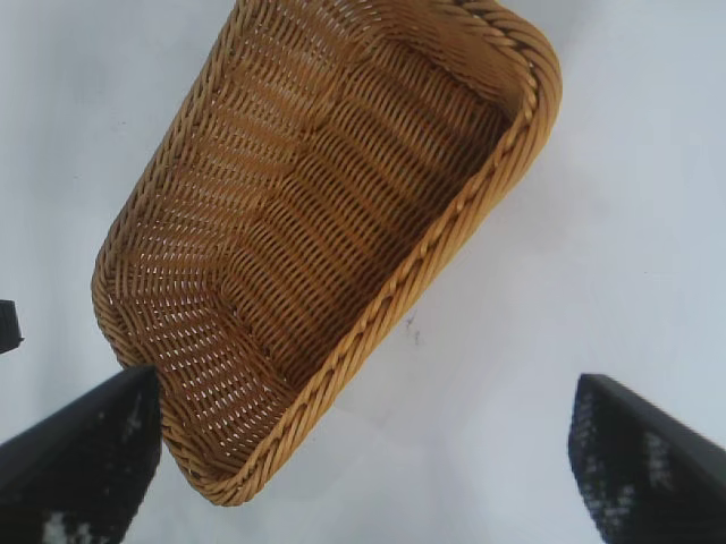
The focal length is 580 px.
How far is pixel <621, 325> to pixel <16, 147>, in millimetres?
554 millimetres
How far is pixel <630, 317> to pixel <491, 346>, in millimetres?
68 millimetres
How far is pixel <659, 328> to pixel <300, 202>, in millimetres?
216 millimetres
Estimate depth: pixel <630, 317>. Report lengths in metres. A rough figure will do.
0.27 metres
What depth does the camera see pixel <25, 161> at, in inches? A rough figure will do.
22 inches
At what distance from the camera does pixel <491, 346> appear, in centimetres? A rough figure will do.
31 centimetres
